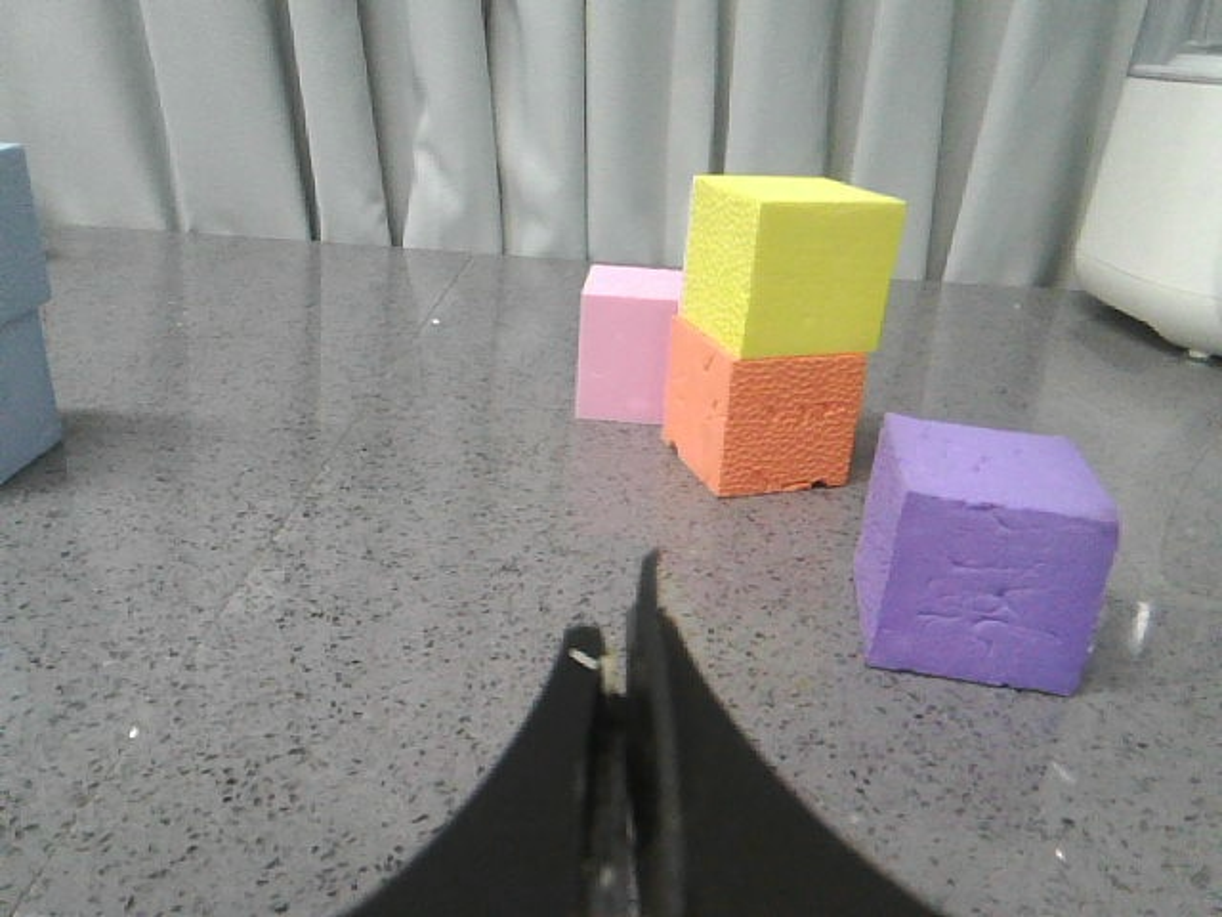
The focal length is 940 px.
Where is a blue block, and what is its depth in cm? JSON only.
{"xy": [31, 430], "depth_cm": 37.0}
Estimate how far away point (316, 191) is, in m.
0.746
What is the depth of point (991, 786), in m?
0.239
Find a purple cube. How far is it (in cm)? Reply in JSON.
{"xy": [990, 530], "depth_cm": 25.9}
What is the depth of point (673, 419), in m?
0.416
